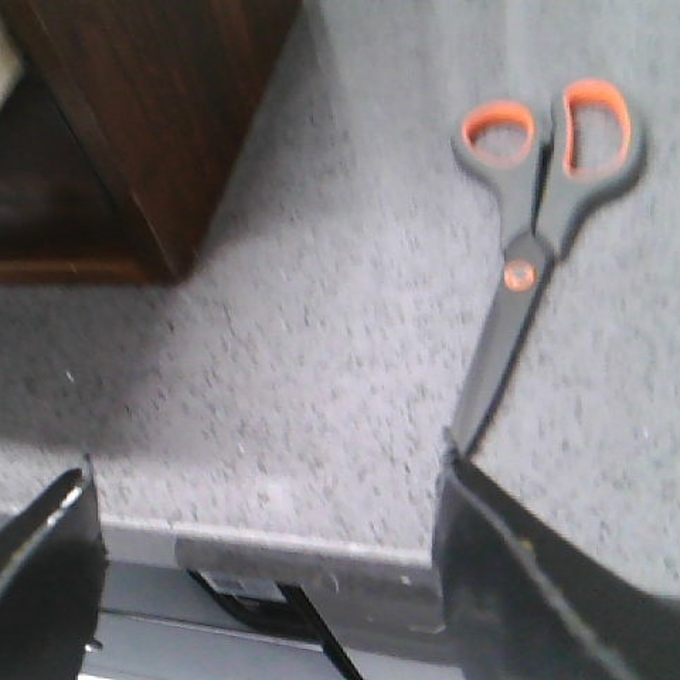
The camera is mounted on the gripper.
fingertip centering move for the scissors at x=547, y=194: 12 centimeters to the right, then 2 centimeters up
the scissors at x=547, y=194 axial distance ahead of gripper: 18 centimeters
